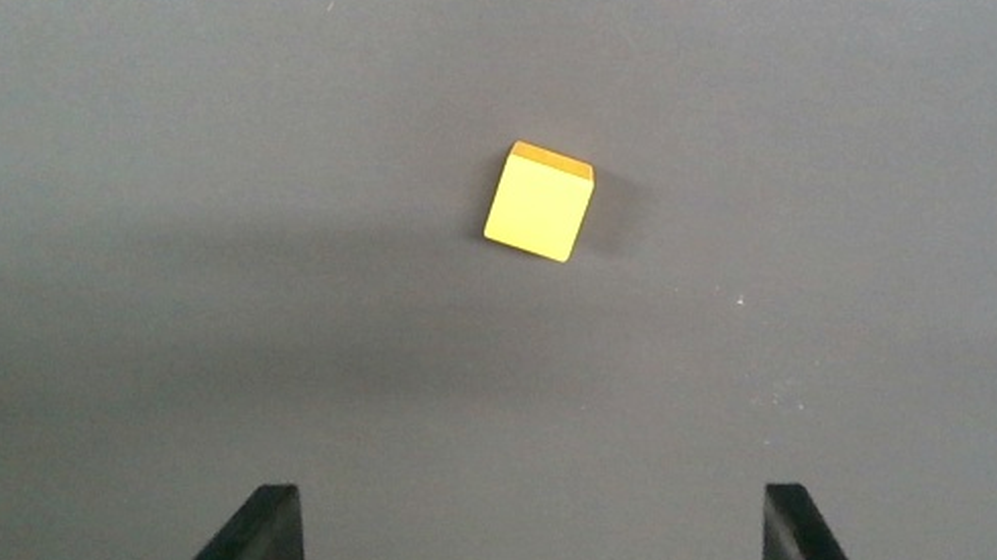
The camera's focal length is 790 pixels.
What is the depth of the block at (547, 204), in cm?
44.9
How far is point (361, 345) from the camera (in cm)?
52.0
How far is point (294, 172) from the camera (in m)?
0.490
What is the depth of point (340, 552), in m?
0.561
